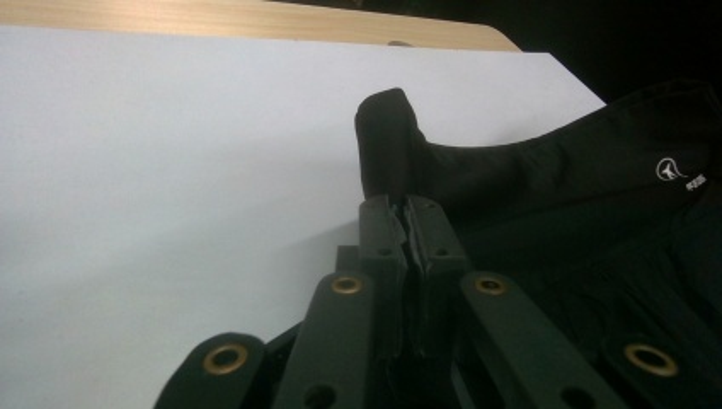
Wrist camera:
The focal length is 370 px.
How far from the camera would you say the spot at (457,254) is? Use inches.

3.1 in

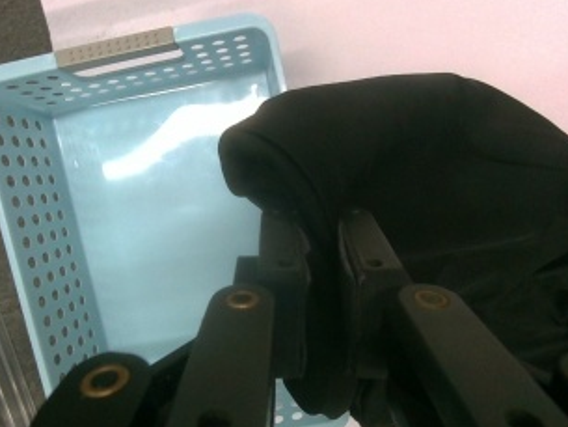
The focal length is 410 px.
How far from the camera would you say the spot at (81,148) is? Use inches.

13.5 in

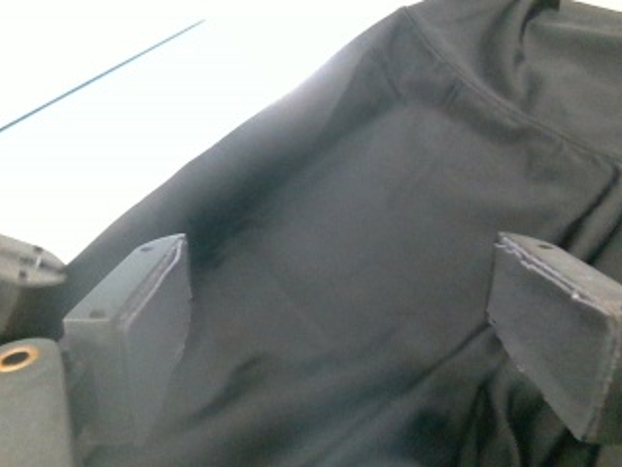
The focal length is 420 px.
How far from the camera would you say the spot at (315,28) is? Use inches.

11.7 in

